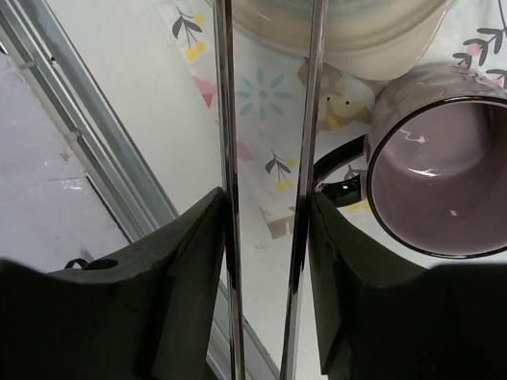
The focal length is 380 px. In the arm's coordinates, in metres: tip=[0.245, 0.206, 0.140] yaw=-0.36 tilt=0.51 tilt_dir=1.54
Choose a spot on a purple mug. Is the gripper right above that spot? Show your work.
Purple mug: pixel (468, 172)
Spot straight below the gripper: (307, 106)
Error right in the image ~ 0.110 m
Error up in the image ~ -0.034 m
Image right, in the arm's axes = (cos(yaw), sin(yaw)) = (cos(-0.36), sin(-0.36)) = (0.936, -0.352)
Image up, in the arm's axes = (-sin(yaw), cos(yaw)) = (0.352, 0.936)
Move = error right * image right + error up * image up = 0.110 * (0.936, -0.352) + (-0.034) * (0.352, 0.936) = (0.091, -0.071) m
Target = tip + move = (0.245, 0.206) + (0.091, -0.071) = (0.336, 0.135) m
Length of the move = sqrt(0.091**2 + (-0.071)**2) = 0.115 m
Lined up (within 0.02 m)? 0.115 >= 0.02, so no
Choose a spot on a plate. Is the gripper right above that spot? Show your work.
Plate: pixel (379, 19)
Spot straight below the gripper: (307, 106)
Error right in the image ~ 0.044 m
Error up in the image ~ 0.060 m
Image right, in the arm's axes = (cos(yaw), sin(yaw)) = (cos(-0.36), sin(-0.36)) = (0.936, -0.352)
Image up, in the arm's axes = (-sin(yaw), cos(yaw)) = (0.352, 0.936)
Move = error right * image right + error up * image up = 0.044 * (0.936, -0.352) + 0.060 * (0.352, 0.936) = (0.062, 0.041) m
Target = tip + move = (0.245, 0.206) + (0.062, 0.041) = (0.307, 0.247) m
Length of the move = sqrt(0.062**2 + 0.041**2) = 0.074 m
Lined up (within 0.02 m)? 0.074 >= 0.02, so no
